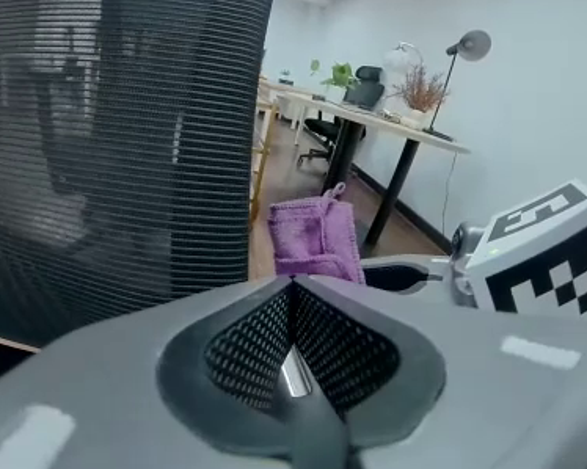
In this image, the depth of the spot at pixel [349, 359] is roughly 0.084 m.
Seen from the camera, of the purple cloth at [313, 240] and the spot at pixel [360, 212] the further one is the spot at pixel [360, 212].
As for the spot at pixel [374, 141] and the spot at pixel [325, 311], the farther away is the spot at pixel [374, 141].
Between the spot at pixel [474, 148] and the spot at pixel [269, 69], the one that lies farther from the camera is the spot at pixel [269, 69].
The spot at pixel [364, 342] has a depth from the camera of 0.080 m.
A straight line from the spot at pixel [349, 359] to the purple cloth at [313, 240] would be 0.108 m long.
